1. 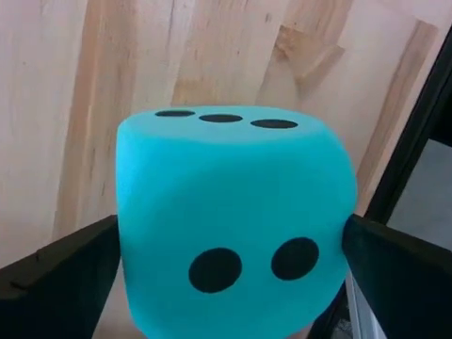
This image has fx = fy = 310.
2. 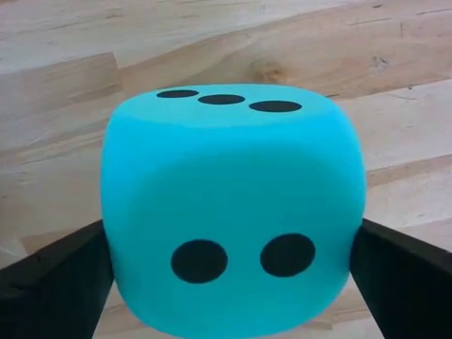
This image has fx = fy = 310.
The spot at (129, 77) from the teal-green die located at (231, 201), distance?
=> Looks like 0.089 metres.
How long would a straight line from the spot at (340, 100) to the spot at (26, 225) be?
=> Around 0.180 metres, point to point.
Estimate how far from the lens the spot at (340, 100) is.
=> Roughly 0.155 metres.
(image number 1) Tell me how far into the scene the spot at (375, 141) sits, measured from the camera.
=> About 0.183 metres.
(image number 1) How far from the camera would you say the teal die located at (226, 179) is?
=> About 0.080 metres.
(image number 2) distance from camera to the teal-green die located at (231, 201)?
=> It's 0.080 metres away.
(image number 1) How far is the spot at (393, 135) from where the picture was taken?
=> The depth is 0.184 metres.
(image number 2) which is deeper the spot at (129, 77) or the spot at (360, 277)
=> The spot at (129, 77) is farther.
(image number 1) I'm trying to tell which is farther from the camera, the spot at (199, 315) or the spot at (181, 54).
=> The spot at (181, 54), it's more distant.
